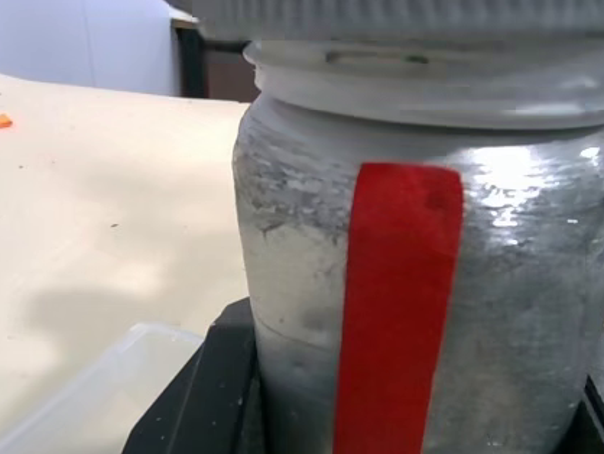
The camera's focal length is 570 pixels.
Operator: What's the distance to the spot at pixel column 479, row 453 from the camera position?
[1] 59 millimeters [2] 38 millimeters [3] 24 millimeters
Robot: 1
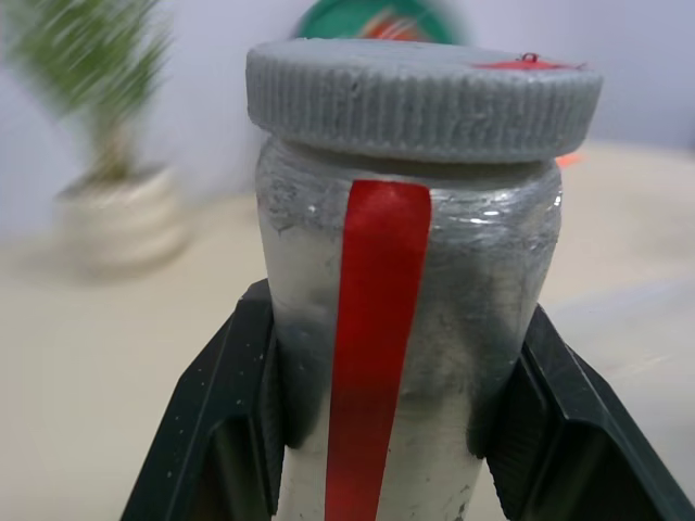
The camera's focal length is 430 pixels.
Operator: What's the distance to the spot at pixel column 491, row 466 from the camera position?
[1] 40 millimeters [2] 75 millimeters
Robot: 2
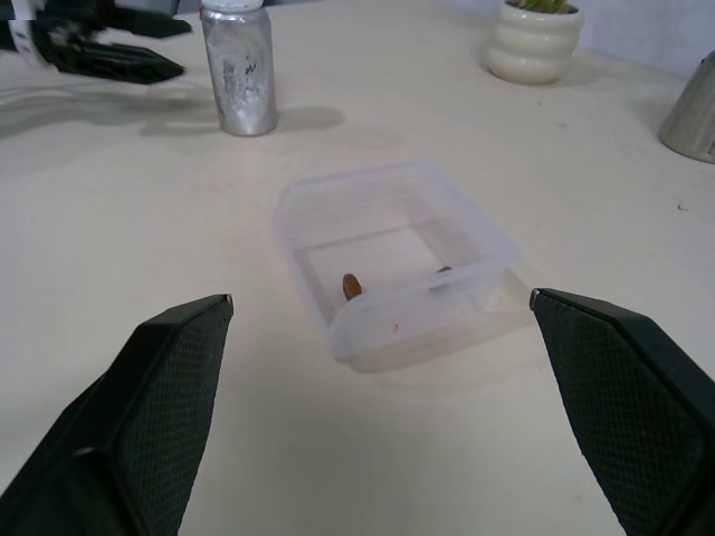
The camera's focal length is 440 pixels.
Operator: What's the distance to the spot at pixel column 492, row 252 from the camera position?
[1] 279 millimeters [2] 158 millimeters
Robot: 1
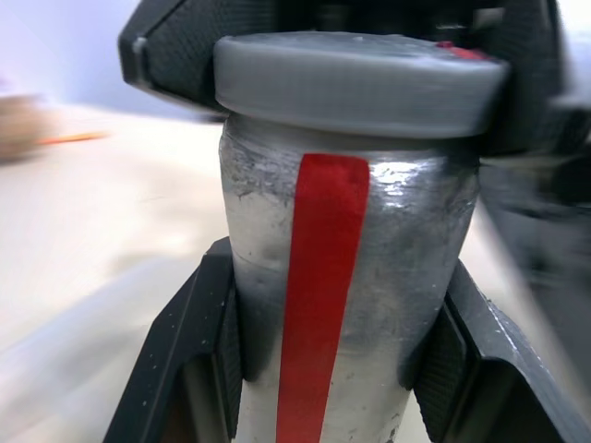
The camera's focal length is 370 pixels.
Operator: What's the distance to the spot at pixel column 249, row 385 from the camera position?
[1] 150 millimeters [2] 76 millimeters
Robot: 2
